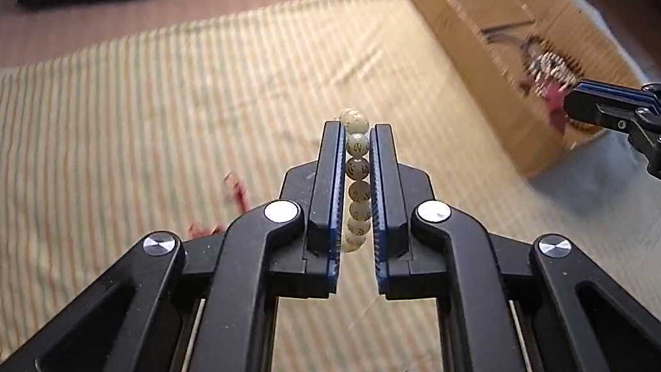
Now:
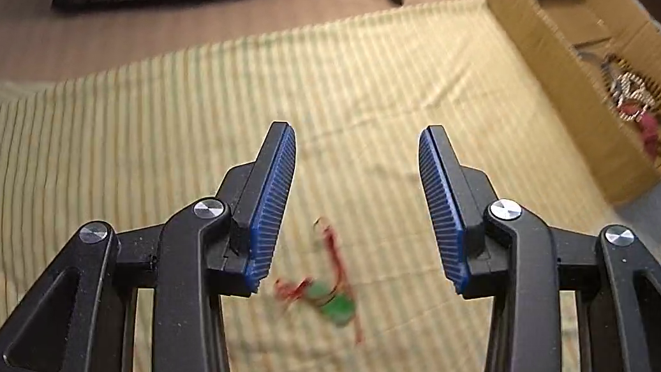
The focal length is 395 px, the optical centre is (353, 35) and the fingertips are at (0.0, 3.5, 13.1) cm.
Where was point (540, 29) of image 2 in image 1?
[446, 10]
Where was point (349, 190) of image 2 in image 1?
[259, 152]
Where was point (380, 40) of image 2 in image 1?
[298, 24]
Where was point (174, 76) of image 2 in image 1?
[117, 59]
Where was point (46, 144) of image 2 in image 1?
[11, 119]
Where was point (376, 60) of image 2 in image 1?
[292, 41]
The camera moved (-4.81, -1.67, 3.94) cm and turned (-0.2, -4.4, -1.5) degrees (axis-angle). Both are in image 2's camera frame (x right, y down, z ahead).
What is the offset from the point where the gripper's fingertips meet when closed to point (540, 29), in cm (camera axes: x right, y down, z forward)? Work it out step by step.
Match in image 1: (446, 10)
Lens distortion: too large to triangulate
Depth ~ 32.2 cm
Right of the camera ~ 16.5 cm
Down from the camera ~ -0.6 cm
From the fingertips = (right, down, depth) - fingertips = (16.5, -0.6, 32.2) - (0.0, 3.5, 13.1) = (16.5, -4.1, 19.1) cm
Would closing now pinch that exact spot? no
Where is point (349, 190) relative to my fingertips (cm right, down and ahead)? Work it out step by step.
Match in image 1: (259, 152)
Lens distortion: too large to triangulate
Depth ~ 24.5 cm
Right of the camera ~ -0.3 cm
Down from the camera ~ 10.2 cm
From the fingertips = (right, down, depth) - fingertips = (-0.3, 10.2, 24.5) - (0.0, 3.5, 13.1) = (-0.3, 6.7, 11.4) cm
Would closing now pinch that exact spot? no
